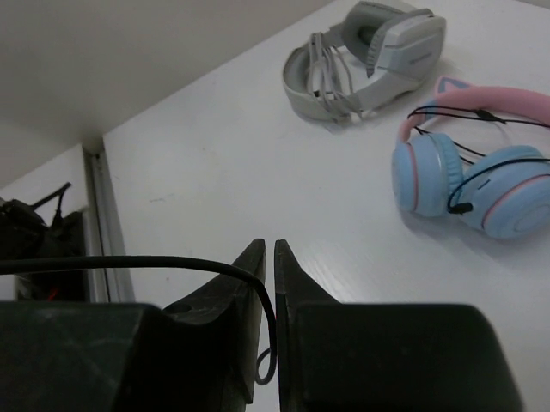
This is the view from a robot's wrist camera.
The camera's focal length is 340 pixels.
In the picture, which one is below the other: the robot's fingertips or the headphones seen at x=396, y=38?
the robot's fingertips
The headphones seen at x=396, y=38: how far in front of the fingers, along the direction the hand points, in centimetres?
32.7
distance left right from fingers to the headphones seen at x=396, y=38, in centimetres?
13.9 to the right
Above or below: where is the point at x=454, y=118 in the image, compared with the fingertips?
above
